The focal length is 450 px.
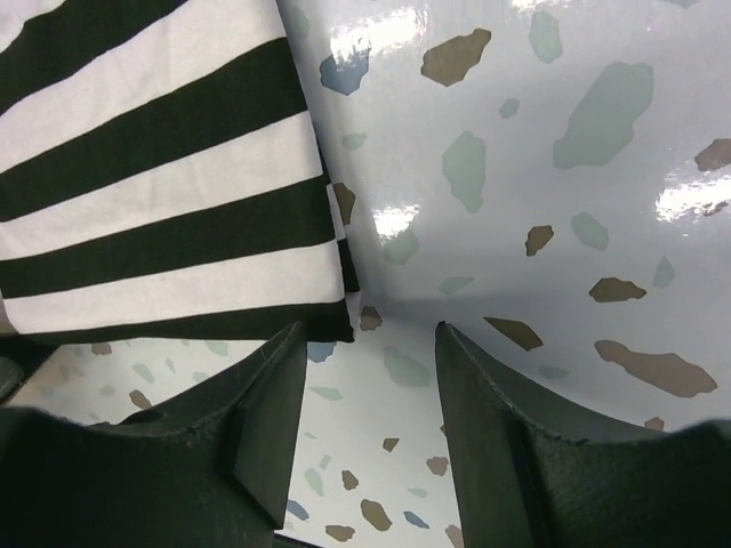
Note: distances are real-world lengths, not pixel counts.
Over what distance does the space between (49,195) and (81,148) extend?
37 mm

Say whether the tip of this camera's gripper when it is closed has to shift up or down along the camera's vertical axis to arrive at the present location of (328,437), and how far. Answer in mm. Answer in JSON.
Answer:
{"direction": "down", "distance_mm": 52}

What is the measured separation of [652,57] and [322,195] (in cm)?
8.9

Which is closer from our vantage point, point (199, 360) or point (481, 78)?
point (481, 78)

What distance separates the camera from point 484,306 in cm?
14.1

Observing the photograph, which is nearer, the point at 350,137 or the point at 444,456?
the point at 350,137

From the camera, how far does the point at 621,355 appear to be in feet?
0.424

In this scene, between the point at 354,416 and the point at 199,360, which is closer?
the point at 354,416

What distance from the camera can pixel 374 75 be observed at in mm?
127

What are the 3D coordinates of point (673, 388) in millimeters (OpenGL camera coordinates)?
(85, -31, -127)

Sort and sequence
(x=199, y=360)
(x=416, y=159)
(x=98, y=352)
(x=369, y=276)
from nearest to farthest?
(x=416, y=159) → (x=369, y=276) → (x=199, y=360) → (x=98, y=352)

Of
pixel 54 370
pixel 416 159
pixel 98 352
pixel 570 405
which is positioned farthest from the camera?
pixel 54 370

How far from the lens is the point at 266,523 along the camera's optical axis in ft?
0.311

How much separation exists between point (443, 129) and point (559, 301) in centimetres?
6.0

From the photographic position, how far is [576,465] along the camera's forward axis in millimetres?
48

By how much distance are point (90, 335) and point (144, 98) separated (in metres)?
0.118

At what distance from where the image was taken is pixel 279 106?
0.432 feet

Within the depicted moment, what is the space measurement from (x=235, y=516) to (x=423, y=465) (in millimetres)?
120

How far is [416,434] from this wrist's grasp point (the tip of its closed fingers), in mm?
53

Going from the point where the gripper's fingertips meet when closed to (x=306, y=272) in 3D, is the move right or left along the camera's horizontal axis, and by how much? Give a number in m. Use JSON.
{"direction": "left", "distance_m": 0.021}

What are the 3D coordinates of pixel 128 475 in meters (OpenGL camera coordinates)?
(-0.027, -0.021, -0.048)

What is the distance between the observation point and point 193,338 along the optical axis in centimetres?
18.4

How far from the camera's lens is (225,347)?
205 mm

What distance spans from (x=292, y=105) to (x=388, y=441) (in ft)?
0.433

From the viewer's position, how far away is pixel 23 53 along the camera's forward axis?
161 mm

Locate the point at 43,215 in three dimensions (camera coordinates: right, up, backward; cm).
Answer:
(-14.8, 3.0, -19.9)

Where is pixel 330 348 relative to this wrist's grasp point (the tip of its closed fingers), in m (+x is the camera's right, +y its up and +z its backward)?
(-0.016, -0.009, -0.028)
